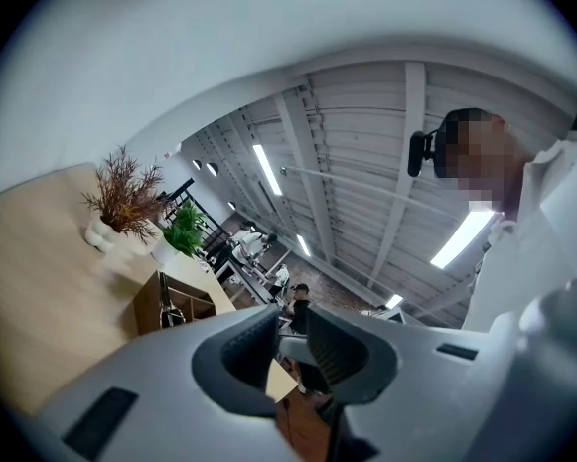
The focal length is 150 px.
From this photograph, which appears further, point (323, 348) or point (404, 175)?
point (404, 175)

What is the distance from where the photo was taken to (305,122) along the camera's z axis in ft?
6.22

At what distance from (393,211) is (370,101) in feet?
4.46

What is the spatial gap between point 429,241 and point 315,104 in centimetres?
266.5

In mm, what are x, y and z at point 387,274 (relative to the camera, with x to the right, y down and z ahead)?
(2545, 1138, 3326)

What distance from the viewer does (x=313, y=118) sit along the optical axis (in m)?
1.84

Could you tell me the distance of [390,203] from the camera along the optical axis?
196.9cm

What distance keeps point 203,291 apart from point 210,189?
526.6cm

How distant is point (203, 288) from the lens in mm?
690

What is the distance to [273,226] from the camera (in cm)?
513.9

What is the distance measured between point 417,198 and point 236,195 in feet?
17.04

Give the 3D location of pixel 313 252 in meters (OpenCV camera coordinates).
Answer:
(0.807, 0.718, 4.813)

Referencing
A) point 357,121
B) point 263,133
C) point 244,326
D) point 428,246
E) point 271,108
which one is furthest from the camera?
point 263,133

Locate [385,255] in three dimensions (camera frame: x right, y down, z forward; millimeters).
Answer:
(1869, 484, 2542)

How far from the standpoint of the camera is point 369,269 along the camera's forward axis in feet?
12.41

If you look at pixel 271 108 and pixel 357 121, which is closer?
pixel 357 121

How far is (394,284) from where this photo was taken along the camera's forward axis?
3379 mm

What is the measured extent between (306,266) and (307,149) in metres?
3.55

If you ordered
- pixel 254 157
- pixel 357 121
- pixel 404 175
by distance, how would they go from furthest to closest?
pixel 254 157 → pixel 357 121 → pixel 404 175

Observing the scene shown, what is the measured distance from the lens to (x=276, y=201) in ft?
14.51

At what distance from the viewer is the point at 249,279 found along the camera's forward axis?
2048mm

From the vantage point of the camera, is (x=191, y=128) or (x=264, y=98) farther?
(x=264, y=98)

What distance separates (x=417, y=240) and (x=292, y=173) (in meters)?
2.80
